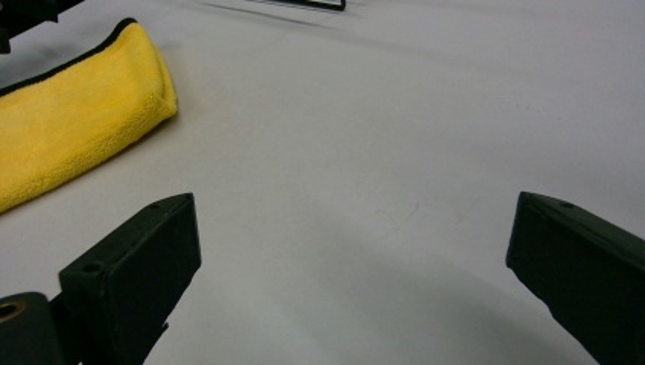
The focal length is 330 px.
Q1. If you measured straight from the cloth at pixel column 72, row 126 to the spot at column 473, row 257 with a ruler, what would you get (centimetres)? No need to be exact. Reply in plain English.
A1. The Euclidean distance from the cloth at pixel column 72, row 126 to the spot at column 473, row 257 measures 27 centimetres.

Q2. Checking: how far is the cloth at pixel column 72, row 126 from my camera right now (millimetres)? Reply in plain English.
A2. In this image, the depth of the cloth at pixel column 72, row 126 is roughly 234 millimetres.

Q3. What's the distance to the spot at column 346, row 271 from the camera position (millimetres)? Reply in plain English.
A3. The distance from the camera to the spot at column 346, row 271 is 137 millimetres.

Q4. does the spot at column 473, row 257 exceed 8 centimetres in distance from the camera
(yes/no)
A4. Yes.

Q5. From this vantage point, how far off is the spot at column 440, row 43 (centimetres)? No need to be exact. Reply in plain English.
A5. Measured from the camera, the spot at column 440, row 43 is 22 centimetres away.

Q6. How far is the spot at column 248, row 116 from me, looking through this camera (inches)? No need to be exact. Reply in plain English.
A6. The z-distance from the camera to the spot at column 248, row 116 is 9 inches.

